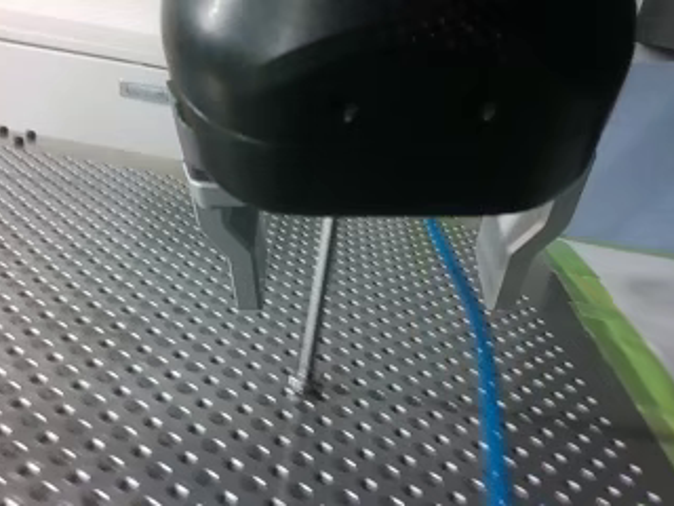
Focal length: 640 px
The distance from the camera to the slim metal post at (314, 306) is 324 mm.
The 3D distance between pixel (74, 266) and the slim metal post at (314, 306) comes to 192 mm.
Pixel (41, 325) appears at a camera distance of 352 mm.
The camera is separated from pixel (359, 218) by 626 mm.
